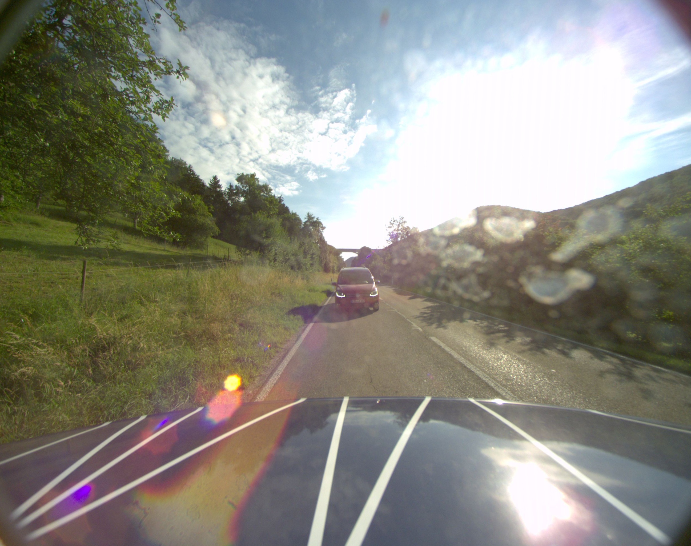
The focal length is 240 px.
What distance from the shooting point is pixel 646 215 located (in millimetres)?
6614

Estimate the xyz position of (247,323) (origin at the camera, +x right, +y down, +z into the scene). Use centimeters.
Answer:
(-265, 129, 650)

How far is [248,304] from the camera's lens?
9.06 meters

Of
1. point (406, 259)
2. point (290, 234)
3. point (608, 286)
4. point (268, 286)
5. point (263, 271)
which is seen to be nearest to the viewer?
point (608, 286)

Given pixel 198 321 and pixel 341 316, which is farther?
pixel 341 316

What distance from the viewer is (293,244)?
27.6 meters

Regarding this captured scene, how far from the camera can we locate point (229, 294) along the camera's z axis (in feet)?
30.1

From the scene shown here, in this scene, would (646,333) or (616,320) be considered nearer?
(646,333)

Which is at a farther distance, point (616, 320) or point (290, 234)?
point (290, 234)

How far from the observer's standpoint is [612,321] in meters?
8.41

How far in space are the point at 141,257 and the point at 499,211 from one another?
879 inches

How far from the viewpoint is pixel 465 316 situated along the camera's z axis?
8.75m

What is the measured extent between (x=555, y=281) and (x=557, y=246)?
1935 millimetres

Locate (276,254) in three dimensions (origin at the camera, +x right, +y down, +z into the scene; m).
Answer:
(-6.18, -1.87, 21.15)

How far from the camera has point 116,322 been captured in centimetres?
509

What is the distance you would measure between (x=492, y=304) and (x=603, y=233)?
20.9ft

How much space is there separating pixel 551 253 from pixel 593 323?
2899 mm

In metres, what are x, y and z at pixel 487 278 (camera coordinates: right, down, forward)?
(7.78, 0.13, 13.46)

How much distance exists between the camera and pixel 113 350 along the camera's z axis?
12.9 ft

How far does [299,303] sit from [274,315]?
3216 mm

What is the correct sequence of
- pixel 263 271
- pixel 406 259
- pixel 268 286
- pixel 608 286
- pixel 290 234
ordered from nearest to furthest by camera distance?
pixel 608 286 < pixel 268 286 < pixel 263 271 < pixel 290 234 < pixel 406 259

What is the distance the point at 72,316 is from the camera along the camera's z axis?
505cm

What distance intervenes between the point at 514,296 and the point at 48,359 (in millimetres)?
16269
